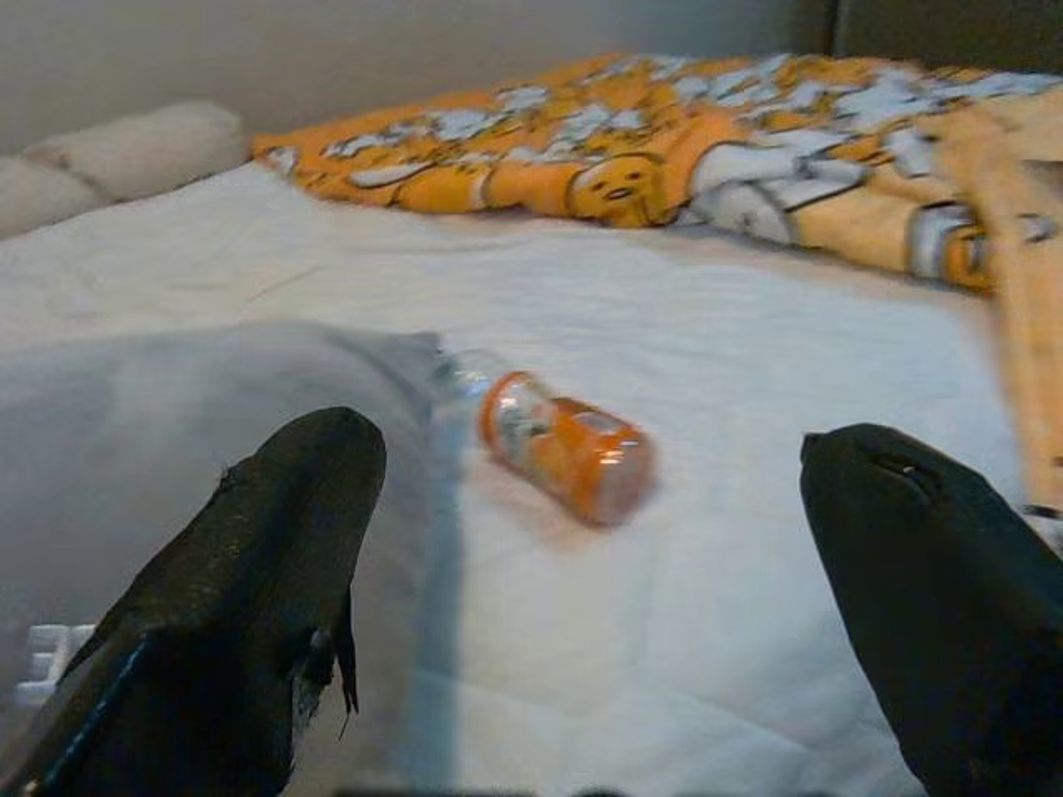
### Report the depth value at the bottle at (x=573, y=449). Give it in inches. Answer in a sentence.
Looking through the camera, the bottle at (x=573, y=449) is about 14.4 in away.

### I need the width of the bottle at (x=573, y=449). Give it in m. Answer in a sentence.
To fit around the bottle at (x=573, y=449), the fingers should spread 0.051 m.

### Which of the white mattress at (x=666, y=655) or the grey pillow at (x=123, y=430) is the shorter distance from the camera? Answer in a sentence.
Between the white mattress at (x=666, y=655) and the grey pillow at (x=123, y=430), the lens is nearest to the grey pillow.

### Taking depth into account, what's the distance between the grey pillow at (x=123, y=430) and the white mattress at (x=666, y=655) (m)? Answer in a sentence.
The white mattress at (x=666, y=655) lies at a distance from the grey pillow at (x=123, y=430) of about 0.249 m.

